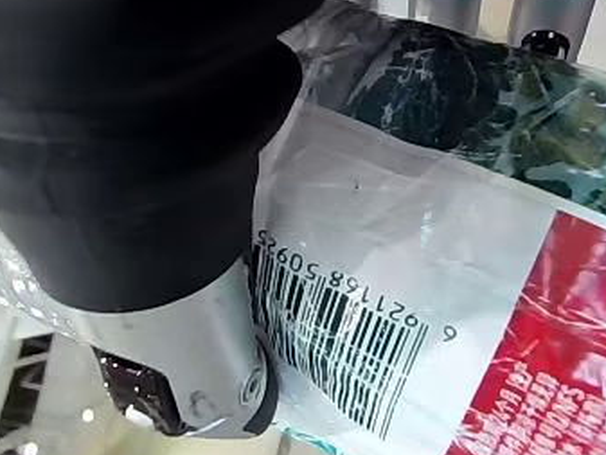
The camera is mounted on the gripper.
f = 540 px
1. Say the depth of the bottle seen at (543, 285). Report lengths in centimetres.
Roughly 7.4 centimetres.
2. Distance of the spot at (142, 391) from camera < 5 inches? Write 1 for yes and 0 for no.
1
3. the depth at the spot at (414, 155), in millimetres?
That's 85 millimetres.
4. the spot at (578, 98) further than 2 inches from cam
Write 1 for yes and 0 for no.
1
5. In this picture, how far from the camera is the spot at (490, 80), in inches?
Roughly 3.4 inches.
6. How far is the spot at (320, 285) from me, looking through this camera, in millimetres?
Looks like 84 millimetres.
